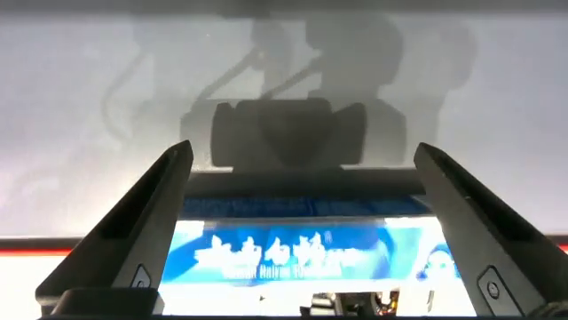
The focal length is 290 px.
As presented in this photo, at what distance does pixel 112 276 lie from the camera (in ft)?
0.222

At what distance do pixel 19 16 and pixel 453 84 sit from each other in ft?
0.857

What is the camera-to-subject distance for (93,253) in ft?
0.240

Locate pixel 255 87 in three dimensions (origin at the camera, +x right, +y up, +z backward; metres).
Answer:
(-0.018, 0.047, -0.179)

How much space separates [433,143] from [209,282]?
0.152m

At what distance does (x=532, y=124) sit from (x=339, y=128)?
0.388 ft

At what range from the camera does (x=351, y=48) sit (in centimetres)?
17.5

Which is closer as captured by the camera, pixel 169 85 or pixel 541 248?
pixel 541 248

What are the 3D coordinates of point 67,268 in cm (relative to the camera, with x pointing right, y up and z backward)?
(-5.2, -2.5, -6.9)

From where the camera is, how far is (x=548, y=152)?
183mm

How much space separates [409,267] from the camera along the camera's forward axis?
0.481ft

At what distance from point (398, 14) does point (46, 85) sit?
21.6 cm

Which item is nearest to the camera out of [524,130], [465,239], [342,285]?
[465,239]

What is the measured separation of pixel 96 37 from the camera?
174mm

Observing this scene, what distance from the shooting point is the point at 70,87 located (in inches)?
7.00

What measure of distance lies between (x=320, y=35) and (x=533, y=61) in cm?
12.9

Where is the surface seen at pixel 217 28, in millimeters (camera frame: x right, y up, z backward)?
(-40, 80, -173)

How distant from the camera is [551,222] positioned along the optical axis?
0.188 m

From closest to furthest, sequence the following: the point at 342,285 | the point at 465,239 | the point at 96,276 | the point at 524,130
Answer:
1. the point at 96,276
2. the point at 465,239
3. the point at 342,285
4. the point at 524,130

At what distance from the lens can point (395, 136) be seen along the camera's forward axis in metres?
0.183

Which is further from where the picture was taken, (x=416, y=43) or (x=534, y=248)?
(x=416, y=43)

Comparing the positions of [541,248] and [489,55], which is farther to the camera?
[489,55]

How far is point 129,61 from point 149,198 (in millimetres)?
121
